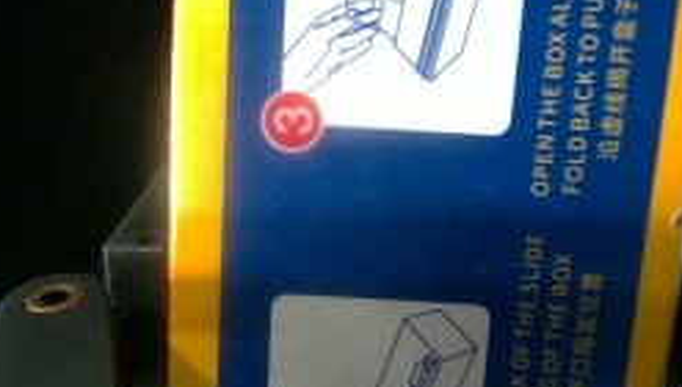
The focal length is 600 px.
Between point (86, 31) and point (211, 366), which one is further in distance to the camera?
point (86, 31)

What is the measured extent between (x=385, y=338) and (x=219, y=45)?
0.039 m

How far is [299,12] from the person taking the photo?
0.065m

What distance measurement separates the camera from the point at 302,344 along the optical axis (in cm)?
7.3

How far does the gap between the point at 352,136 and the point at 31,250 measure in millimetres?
987

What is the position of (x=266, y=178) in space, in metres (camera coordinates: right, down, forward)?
(-0.009, -0.002, 0.069)

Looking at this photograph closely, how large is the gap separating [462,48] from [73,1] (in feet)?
2.925

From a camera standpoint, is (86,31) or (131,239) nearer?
(131,239)

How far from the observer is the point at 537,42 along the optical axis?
65 millimetres

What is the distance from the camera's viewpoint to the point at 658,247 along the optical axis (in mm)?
70

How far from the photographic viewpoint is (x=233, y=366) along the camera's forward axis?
74 mm

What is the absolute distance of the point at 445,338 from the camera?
0.239ft

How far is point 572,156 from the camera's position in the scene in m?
0.068

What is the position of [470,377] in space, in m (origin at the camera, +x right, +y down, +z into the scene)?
(0.016, 0.022, 0.074)

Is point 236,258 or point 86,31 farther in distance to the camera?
point 86,31

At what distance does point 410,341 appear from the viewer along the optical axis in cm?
7.3

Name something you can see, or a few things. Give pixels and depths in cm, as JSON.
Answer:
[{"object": "box", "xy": [454, 147], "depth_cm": 6.8}]
